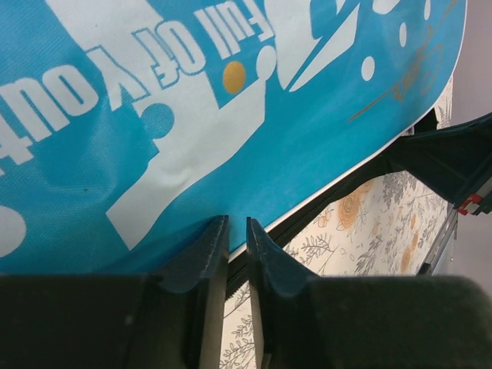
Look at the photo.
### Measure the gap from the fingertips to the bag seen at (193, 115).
60 millimetres

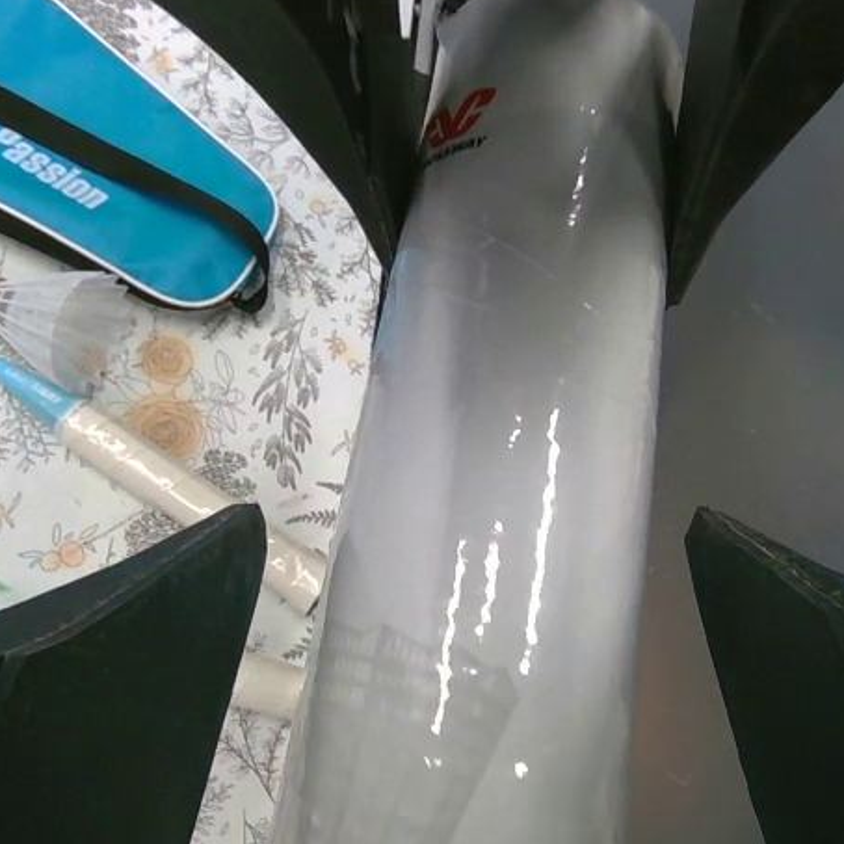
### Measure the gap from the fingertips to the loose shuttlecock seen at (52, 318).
289 millimetres

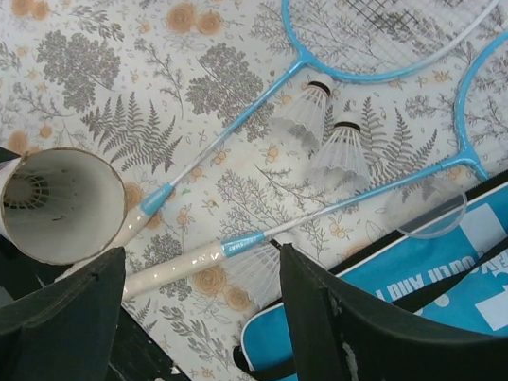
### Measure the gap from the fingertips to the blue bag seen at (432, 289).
290 millimetres

